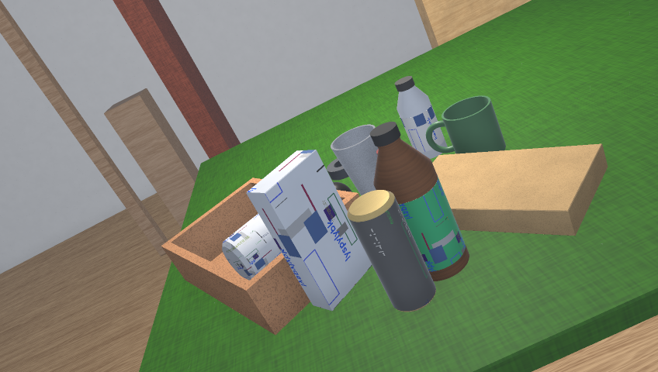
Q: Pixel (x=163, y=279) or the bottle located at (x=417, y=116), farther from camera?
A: Pixel (x=163, y=279).
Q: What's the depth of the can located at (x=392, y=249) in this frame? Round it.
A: 53 centimetres.
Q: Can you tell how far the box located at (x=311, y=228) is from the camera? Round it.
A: 60 centimetres.
